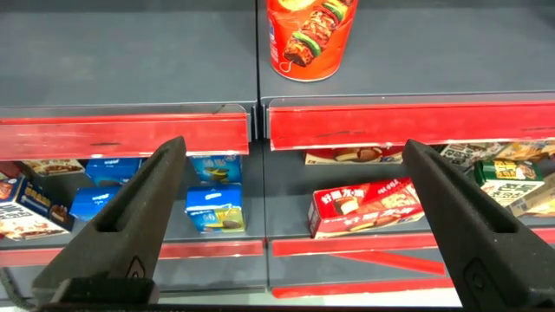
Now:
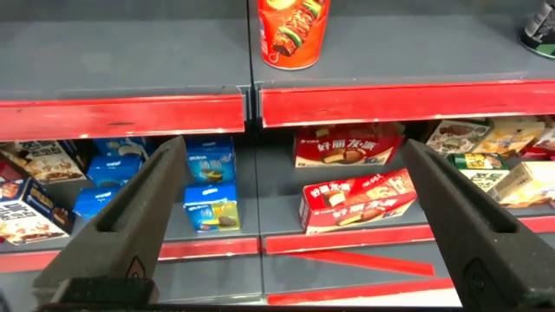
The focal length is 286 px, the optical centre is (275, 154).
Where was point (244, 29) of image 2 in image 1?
[251, 26]
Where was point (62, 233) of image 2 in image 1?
[62, 230]
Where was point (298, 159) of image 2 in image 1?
[308, 156]
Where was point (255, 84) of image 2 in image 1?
[262, 100]
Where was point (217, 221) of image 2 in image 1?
[220, 224]
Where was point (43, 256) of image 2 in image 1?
[44, 252]
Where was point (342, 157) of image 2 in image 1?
[356, 155]
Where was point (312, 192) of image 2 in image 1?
[323, 198]
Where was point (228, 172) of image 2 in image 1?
[233, 170]
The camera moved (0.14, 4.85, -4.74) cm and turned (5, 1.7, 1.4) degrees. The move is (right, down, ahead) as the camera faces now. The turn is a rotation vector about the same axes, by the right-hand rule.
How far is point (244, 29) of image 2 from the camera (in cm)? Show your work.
In image 1: (251, 26)
Lens distortion: small
Without the rotation = (251, 26) rotated by (-5, -1.7, -1.4) degrees = (241, 55)
Parallax in y = 55 − 29 = 26 px
Pixels from centre = 55 − 154 = -99 px
Depth = (focal length × move down − pixels from centre × move ahead) / parallax = (286 × 4.85 − (-99) × (-4.74)) / 26 = (1387.1 − 469.26) / 26 = 917.84 / 26 = 35.3 cm
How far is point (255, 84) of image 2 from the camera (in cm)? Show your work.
In image 1: (262, 100)
Lens distortion: small
Without the rotation = (262, 100) rotated by (-5, -1.7, -1.4) degrees = (253, 126)
Parallax in y = 126 − 84 = 42 px
Pixels from centre = 126 − 154 = -28 px
Depth = (focal length × move down − pixels from centre × move ahead) / parallax = (286 × 4.85 − (-28) × (-4.74)) / 42 = (1387.1 − 132.72) / 42 = 1254.38 / 42 = 29.9 cm
